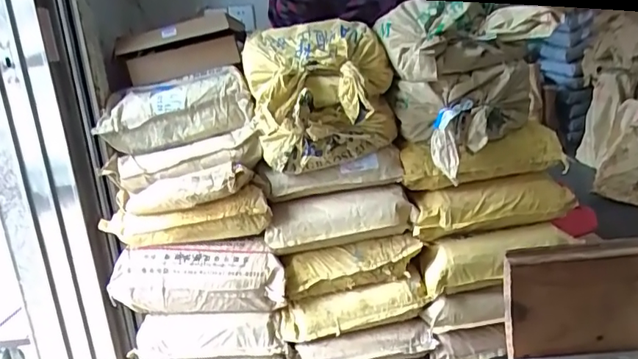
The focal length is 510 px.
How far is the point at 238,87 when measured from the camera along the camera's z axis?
4.288 feet

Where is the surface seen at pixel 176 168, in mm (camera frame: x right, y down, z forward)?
(-363, -29, 1315)

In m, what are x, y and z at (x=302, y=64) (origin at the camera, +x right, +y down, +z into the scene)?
(-0.041, -0.287, 1.283)

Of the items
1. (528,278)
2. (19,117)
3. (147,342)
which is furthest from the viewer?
(147,342)

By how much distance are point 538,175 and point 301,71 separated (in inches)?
27.67

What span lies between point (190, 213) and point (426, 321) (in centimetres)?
70.2

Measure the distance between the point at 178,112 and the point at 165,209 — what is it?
25.0cm

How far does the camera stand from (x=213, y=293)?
4.520ft

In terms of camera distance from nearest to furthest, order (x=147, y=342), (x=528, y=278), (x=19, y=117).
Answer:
1. (x=528, y=278)
2. (x=19, y=117)
3. (x=147, y=342)

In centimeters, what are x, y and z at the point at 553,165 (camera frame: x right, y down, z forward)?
(63.3, -3.9, 138.8)

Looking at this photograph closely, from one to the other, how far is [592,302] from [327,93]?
886 mm

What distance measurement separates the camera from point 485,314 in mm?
1403

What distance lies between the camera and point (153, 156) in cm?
132.7

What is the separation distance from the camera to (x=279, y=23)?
4.508ft

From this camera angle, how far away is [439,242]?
1.433m

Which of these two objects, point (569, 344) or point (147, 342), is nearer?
point (569, 344)

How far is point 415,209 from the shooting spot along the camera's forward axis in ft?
4.524

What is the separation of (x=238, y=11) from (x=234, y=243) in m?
0.749

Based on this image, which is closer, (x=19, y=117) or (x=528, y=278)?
(x=528, y=278)

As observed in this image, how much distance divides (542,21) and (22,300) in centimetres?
153.1

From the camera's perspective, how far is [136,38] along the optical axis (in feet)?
4.509

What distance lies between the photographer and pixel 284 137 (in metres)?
1.293
